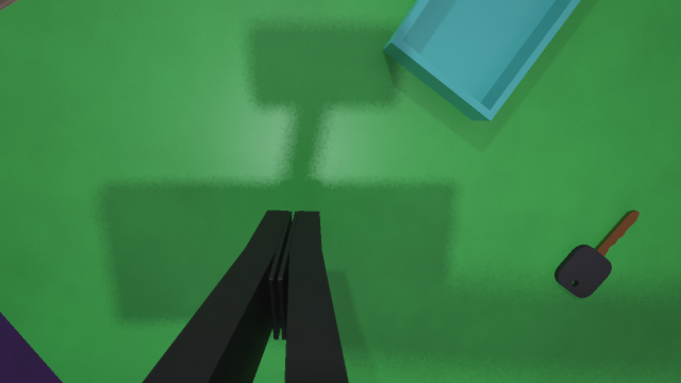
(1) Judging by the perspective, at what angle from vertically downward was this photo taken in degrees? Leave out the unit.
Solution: 14
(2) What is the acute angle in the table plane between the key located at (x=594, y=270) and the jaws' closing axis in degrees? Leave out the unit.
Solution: 55
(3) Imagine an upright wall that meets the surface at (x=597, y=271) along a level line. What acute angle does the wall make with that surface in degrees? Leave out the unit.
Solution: 90
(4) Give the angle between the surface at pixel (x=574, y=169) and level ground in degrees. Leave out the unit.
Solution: 0
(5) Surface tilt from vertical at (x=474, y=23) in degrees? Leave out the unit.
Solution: 90
